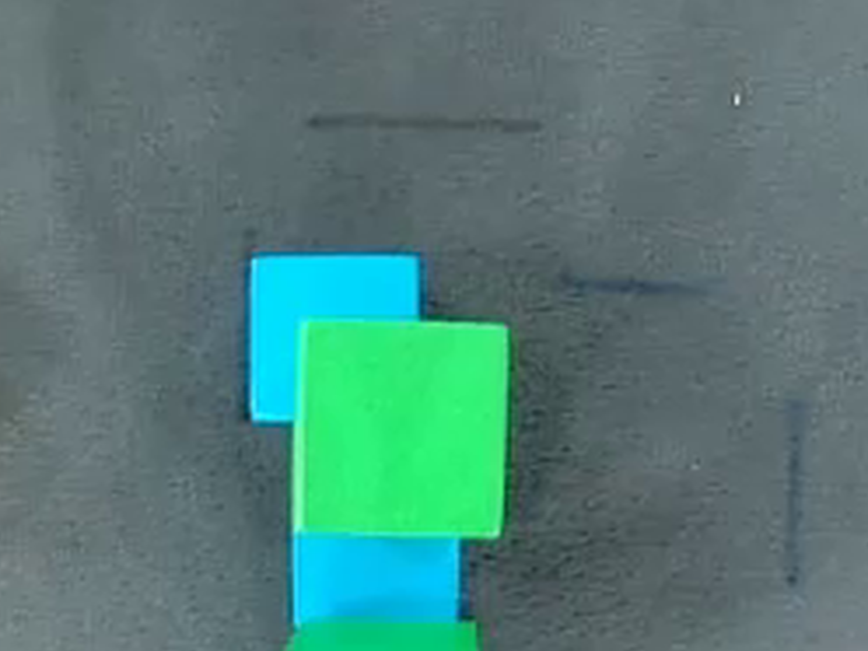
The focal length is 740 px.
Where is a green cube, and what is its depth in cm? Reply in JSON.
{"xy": [404, 404], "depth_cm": 10.1}
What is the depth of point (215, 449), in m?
0.159
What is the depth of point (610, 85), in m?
0.158
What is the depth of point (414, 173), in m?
0.158
